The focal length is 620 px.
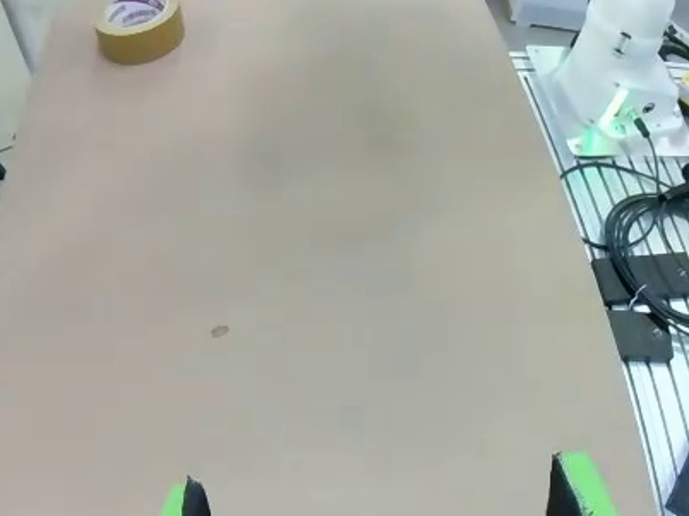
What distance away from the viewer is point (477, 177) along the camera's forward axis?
62.8cm

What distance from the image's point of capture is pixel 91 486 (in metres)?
0.45

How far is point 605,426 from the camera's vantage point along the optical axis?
49.4cm

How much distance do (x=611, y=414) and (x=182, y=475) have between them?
36.7cm

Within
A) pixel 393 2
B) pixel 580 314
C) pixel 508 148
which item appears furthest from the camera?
pixel 393 2

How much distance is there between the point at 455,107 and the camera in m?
0.68

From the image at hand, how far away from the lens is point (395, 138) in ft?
2.14

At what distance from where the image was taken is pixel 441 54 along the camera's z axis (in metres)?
0.73

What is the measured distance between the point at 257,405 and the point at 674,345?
1.724 ft

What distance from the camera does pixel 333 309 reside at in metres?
0.54

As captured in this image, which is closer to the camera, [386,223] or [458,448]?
[458,448]

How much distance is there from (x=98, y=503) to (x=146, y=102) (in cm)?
43.9

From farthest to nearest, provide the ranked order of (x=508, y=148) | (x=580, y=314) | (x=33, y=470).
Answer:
1. (x=508, y=148)
2. (x=580, y=314)
3. (x=33, y=470)

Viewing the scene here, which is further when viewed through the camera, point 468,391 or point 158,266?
point 158,266

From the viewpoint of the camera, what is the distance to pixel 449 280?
0.56 meters

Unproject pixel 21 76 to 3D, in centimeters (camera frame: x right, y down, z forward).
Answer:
(-115.9, -67.6, 197.7)

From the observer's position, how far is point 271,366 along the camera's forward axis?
51.2 centimetres

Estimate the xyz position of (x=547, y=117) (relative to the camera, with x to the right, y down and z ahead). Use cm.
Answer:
(30.2, -21.3, 88.2)

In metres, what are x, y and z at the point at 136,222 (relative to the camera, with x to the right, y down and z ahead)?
(-0.203, -0.037, 0.584)

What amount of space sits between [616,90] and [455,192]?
372mm

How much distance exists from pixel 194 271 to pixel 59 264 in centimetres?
13.8

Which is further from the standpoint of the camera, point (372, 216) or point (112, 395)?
point (372, 216)

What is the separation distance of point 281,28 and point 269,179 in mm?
246
